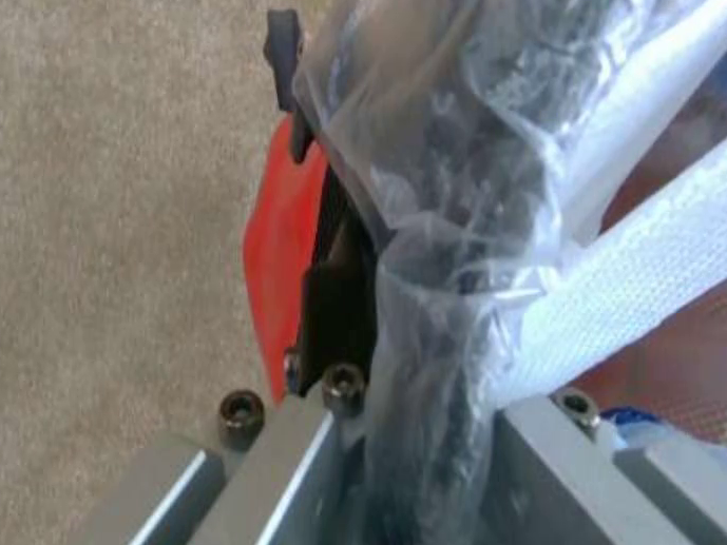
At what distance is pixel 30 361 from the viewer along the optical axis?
1.256 feet

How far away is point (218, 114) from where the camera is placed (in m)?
0.487

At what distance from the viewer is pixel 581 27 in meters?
0.084

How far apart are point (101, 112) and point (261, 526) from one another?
440mm

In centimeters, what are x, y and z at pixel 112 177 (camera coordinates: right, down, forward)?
(-21.8, -6.2, 42.9)

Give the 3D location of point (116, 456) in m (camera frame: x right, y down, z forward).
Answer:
(-0.202, 0.113, 0.408)

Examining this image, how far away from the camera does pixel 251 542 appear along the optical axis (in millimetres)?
69

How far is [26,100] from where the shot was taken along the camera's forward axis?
403mm

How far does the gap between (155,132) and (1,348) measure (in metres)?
0.184

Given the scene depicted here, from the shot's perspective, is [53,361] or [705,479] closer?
[705,479]

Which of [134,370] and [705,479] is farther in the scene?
[134,370]

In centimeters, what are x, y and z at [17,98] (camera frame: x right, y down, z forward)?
(-28.7, -10.8, 39.9)

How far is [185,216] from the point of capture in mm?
461

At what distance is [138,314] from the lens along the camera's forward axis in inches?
16.93

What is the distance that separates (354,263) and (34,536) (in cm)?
38.8

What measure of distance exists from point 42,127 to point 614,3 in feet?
1.474

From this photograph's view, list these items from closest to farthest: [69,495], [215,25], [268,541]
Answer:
1. [268,541]
2. [69,495]
3. [215,25]

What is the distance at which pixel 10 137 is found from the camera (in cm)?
39.3

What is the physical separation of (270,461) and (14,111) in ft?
1.427

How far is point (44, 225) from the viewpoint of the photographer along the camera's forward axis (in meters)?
0.398

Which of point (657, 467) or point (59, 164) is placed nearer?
point (657, 467)

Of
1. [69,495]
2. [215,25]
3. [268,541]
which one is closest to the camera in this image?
[268,541]

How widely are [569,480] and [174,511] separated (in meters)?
0.058
